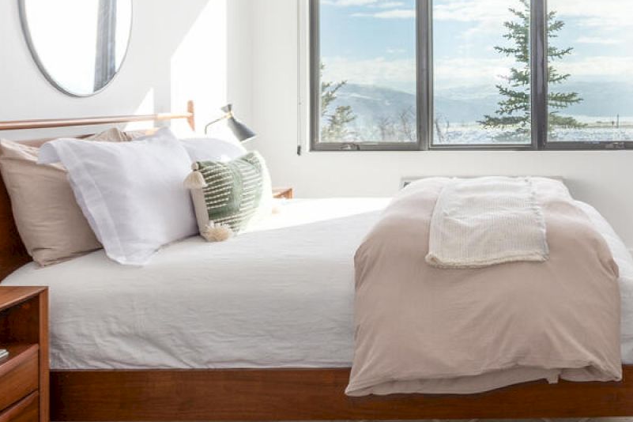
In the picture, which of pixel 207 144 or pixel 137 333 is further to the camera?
pixel 207 144

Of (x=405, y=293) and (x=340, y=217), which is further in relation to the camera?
(x=340, y=217)

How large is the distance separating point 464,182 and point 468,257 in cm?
89

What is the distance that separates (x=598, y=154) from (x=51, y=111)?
320 centimetres

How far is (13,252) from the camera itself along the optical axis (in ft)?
9.35

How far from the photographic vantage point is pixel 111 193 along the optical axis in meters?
2.74

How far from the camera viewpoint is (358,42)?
4.98 metres

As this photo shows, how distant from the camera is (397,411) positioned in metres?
2.37

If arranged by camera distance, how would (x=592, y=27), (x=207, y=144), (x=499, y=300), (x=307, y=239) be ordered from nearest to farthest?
(x=499, y=300) < (x=307, y=239) < (x=207, y=144) < (x=592, y=27)

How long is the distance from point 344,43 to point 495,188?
244 centimetres

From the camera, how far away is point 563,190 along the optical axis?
9.93 feet

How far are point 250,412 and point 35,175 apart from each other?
3.47 feet

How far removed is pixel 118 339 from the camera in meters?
2.54

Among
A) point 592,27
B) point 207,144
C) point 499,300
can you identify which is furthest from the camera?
point 592,27

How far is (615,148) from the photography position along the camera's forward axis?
463 cm

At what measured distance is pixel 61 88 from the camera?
10.3ft

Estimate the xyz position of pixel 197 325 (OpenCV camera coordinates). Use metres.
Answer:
(-0.33, 0.33, 2.47)

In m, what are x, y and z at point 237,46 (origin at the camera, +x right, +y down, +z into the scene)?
(-0.47, -1.03, 4.77)

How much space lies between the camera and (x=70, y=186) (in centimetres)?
279

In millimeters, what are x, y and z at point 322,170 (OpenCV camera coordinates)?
(61, -279, 5068)

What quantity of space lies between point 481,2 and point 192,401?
10.8 ft

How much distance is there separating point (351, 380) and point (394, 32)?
3122 mm
